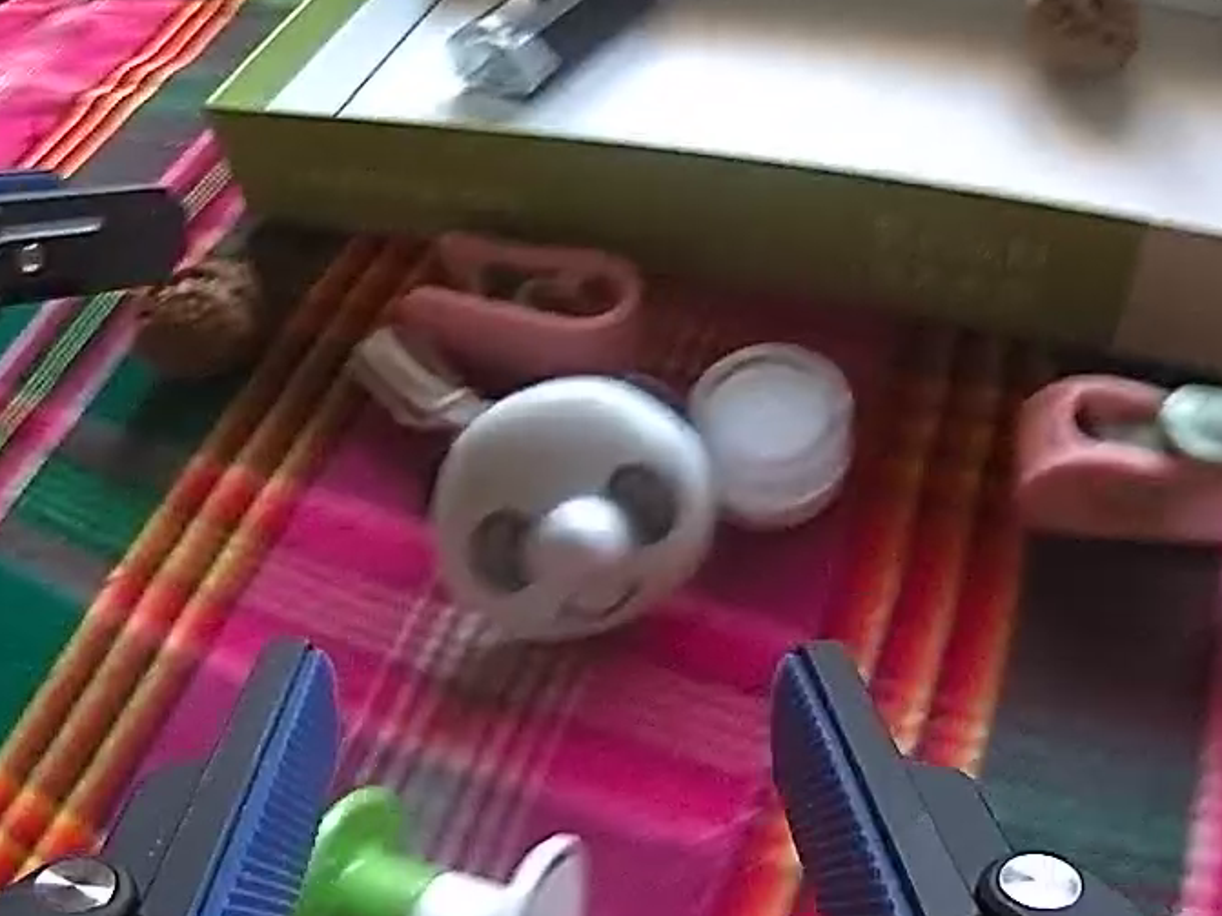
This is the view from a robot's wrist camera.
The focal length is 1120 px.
From the camera's view, would pushing the walnut on its right side make it slide toward the white round gadget?
Yes
Sorting the white round gadget and the walnut by pixel row counted from the top, largest first, which ends up first in the list: the walnut or the white round gadget?
The white round gadget
Were the photo reflected across its vertical midline, where would the walnut end up, right or left?
Left
Treating the picture as a map oriented with south at the top, which is further south: the walnut or the white round gadget?
The walnut
